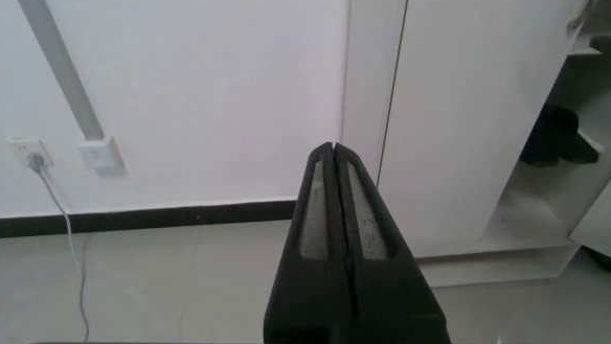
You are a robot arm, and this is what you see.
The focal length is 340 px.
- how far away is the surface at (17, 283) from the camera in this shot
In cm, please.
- It's roughly 75.2 centimetres from the lens.
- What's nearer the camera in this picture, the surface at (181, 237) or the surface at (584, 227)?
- It looks like the surface at (584, 227) is nearer.
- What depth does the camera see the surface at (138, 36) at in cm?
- It's 59.5 centimetres away.
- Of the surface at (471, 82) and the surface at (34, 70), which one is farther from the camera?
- The surface at (34, 70) is farther.
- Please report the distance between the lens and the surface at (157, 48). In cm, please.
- It's about 61.0 centimetres away.
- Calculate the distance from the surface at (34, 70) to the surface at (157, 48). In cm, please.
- Somewhere around 22.8 centimetres.
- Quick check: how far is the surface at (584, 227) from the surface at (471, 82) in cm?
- They're about 46.2 centimetres apart.
